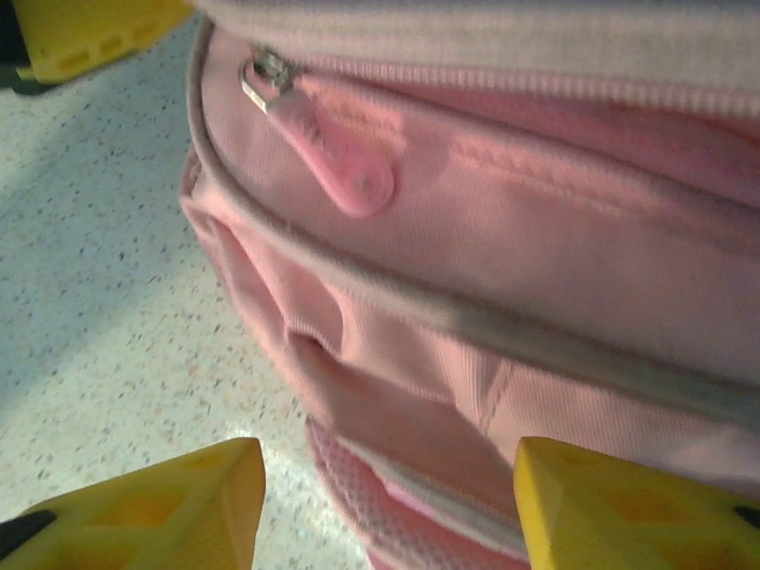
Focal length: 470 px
the pocket at 534,238 offset from gripper (L/R) (cm)	right 2.8
end effector to the pocket at 534,238 axial (cm)	1.6
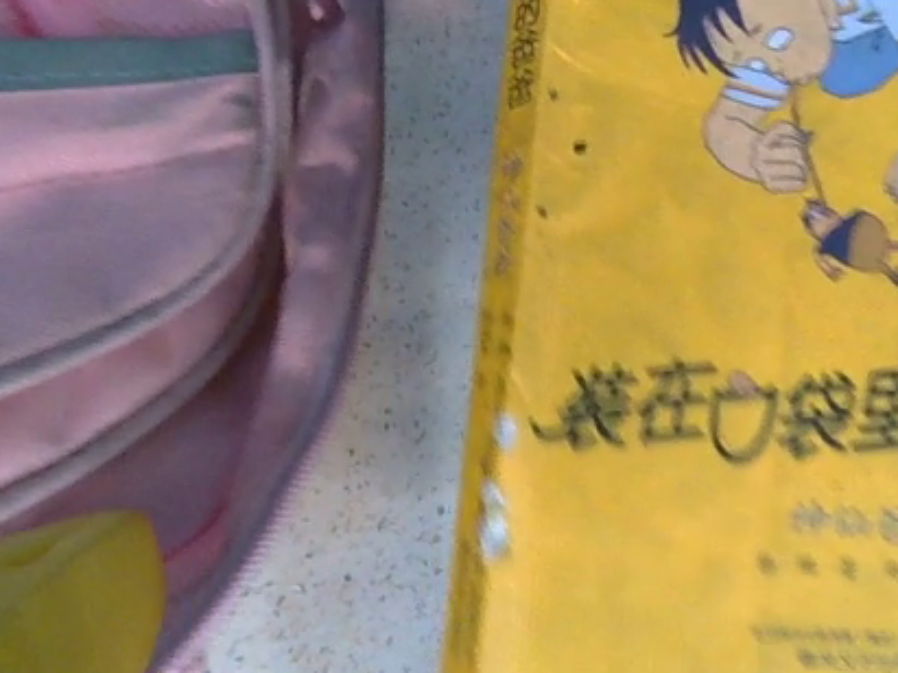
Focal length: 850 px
the book offset from gripper (L/R) (cm)	right 5.3
end effector to the book axial (cm)	7.9
